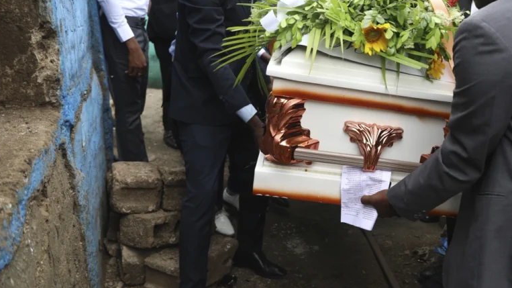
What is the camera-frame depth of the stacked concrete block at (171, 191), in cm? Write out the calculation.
Edge pixels: (173, 166), (174, 211)
Physical size across the view ~ 26.3 cm
Size in pixels = sqrt((174 - 173)**2 + (211 - 166)**2) = 45 px
Focal length ~ 530 px
Depth = focal length * physical size / size in pixels = 530 * 26.3 / 45 = 309.8 cm
